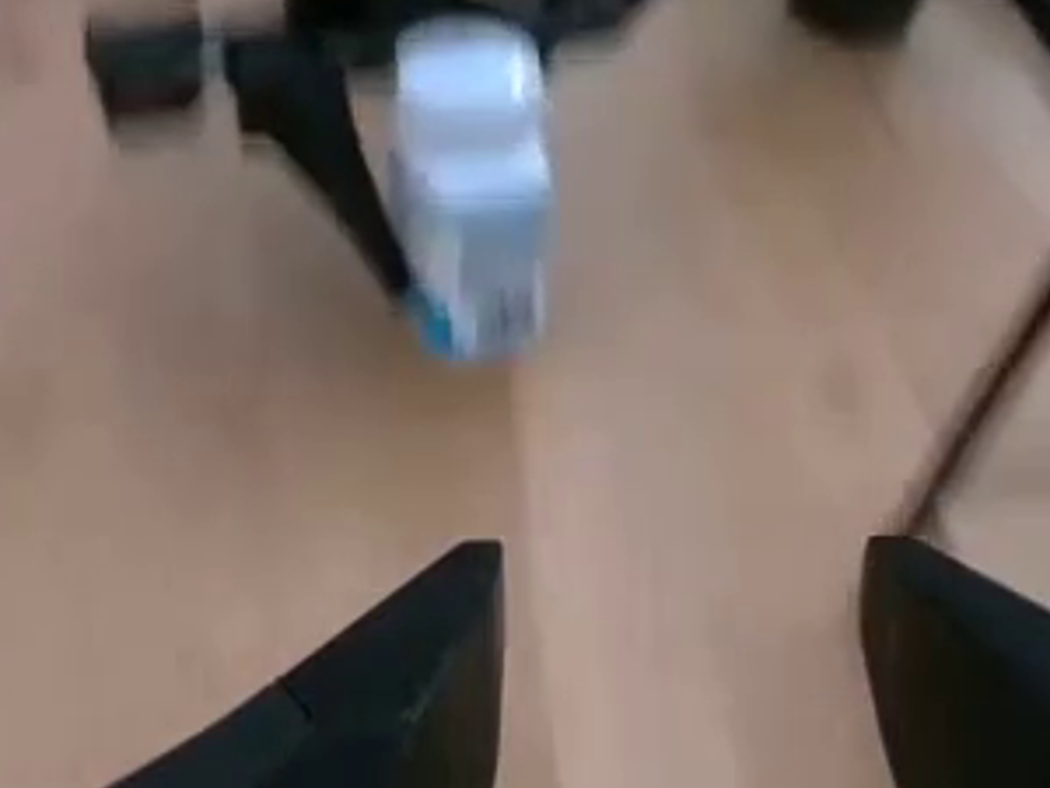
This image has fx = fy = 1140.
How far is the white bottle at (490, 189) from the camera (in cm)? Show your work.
Actual size ≈ 4.5 cm
Edges: (390, 189), (551, 189)
Size in pixels = 551 - 390 = 161 px
Distance from the camera = focal length × actual size / size in pixels = 1140 × 4.5 / 161 = 31.9 cm
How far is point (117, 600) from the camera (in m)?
0.292
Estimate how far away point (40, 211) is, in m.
0.385
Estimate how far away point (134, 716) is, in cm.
27.2
